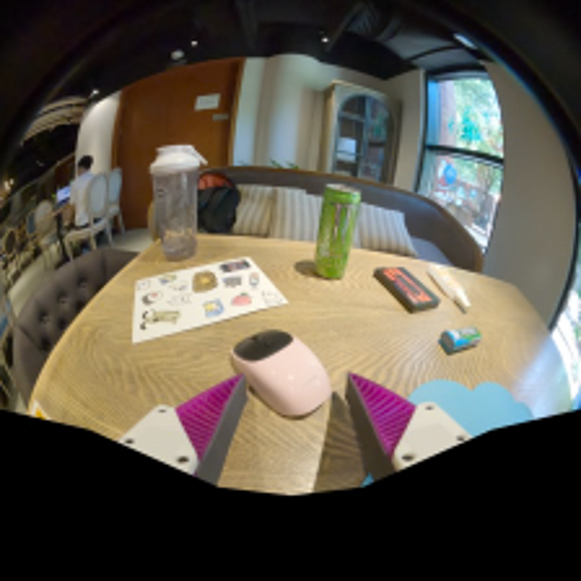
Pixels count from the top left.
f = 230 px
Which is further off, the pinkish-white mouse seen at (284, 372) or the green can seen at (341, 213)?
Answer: the green can
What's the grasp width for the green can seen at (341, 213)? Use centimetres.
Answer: about 5 cm
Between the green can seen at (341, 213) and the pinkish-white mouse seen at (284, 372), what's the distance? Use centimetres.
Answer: about 24 cm
